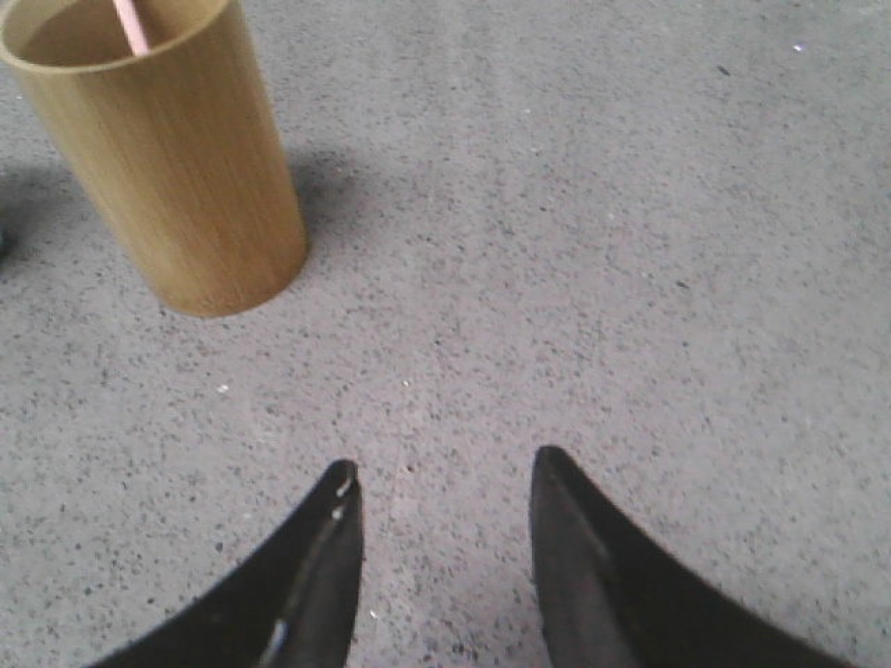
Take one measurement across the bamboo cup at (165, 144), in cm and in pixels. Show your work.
Real size ≈ 7.5 cm
Edge pixels: (75, 171), (271, 113)
Apparent size = √((271 - 75)² + (171 - 113)²) = 204 px
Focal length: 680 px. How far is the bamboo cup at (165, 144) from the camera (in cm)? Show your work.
Distance from the camera = focal length × real size / apparent size = 680 × 7.5 / 204 = 25.0 cm
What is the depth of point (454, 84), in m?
0.421
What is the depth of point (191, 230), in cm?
27.2
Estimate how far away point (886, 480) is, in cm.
25.9
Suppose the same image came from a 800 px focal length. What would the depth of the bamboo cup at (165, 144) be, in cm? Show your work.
Distance from the camera = focal length × real size / apparent size = 800 × 7.5 / 204 = 29.4 cm
